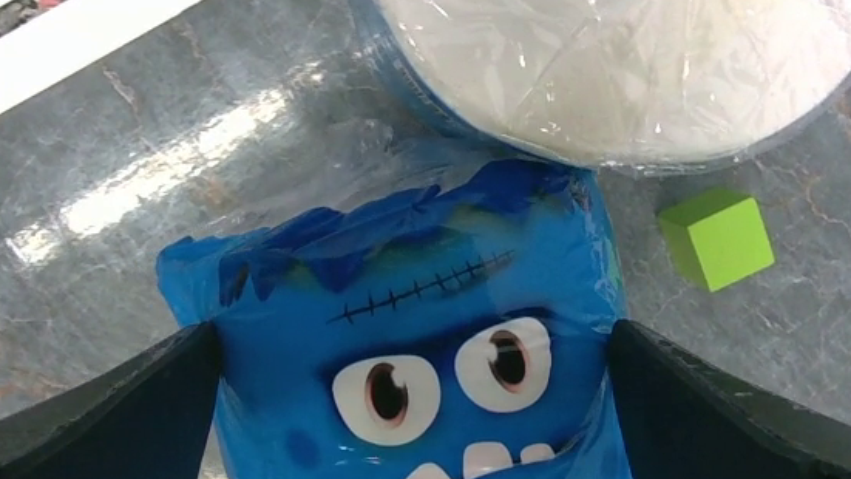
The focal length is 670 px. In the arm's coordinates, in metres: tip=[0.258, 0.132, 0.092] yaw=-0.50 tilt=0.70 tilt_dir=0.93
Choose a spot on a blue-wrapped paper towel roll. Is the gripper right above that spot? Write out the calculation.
Blue-wrapped paper towel roll: at (422, 410)
Spot straight below the gripper: (414, 340)
Gap right in the picture: about -0.001 m
Gap up in the picture: about -0.009 m
Picture right, in the arm's axes = (cos(yaw), sin(yaw)) = (cos(-0.50), sin(-0.50)) = (0.878, -0.479)
Picture up, in the arm's axes = (-sin(yaw), cos(yaw)) = (0.479, 0.878)
Move = gap right * picture right + gap up * picture up = -0.001 * (0.878, -0.479) + (-0.009) * (0.479, 0.878) = (-0.005, -0.007) m
New position = tip + move = (0.258, 0.132) + (-0.005, -0.007) = (0.253, 0.125) m
Length of the move = sqrt((-0.005)^2 + (-0.007)^2) = 0.009 m
Lined up (within 0.02 m)? 0.009 < 0.02, so yes
